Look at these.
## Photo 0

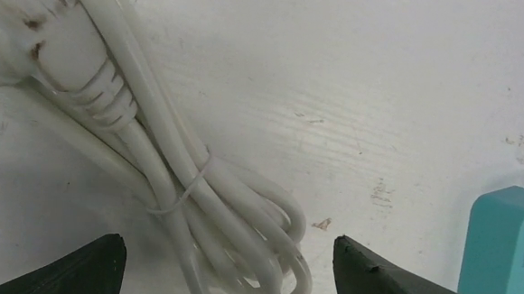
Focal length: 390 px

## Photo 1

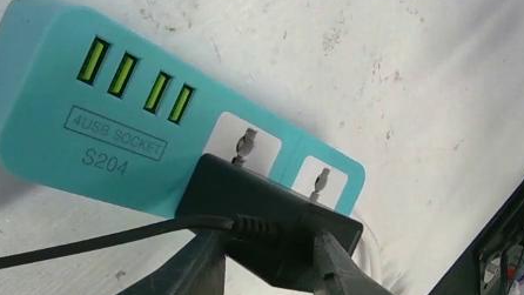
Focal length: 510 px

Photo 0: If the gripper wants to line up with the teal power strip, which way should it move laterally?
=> right
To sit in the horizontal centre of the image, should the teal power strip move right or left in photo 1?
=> right
